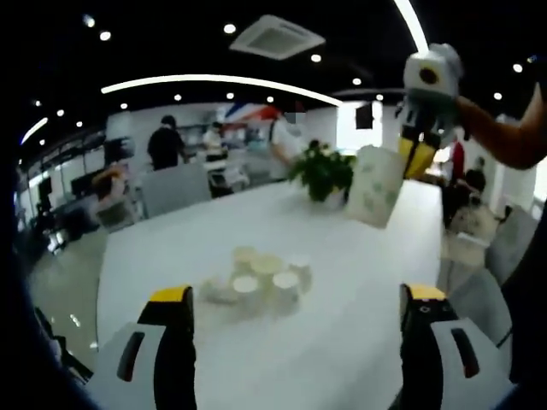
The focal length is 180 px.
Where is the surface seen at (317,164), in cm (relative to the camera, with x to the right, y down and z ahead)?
(11.3, -19.9, 77.8)

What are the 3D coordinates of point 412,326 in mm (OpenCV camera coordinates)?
(54, 52, 56)

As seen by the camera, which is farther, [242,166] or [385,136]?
[385,136]

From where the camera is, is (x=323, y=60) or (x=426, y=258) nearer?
(x=426, y=258)

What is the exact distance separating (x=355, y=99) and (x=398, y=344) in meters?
5.82

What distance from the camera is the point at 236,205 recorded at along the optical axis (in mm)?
995

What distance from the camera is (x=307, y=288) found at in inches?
16.12

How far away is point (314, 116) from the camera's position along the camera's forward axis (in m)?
5.48

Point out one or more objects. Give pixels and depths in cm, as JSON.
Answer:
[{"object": "potted green plant", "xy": [323, 172], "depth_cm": 76.2}, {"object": "patterned paper cup", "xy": [373, 184], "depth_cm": 17.5}, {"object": "white table", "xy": [343, 325], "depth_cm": 31.3}]

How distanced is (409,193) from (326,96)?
4.64 meters

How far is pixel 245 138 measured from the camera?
4828 millimetres

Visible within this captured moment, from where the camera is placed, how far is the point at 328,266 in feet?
1.64

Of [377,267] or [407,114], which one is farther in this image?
[377,267]

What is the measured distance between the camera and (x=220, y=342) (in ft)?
0.87

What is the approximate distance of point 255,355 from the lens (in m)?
0.25

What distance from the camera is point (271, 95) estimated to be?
496.8 cm

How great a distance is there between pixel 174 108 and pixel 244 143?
2.31 m

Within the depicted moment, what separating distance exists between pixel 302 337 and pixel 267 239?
401mm
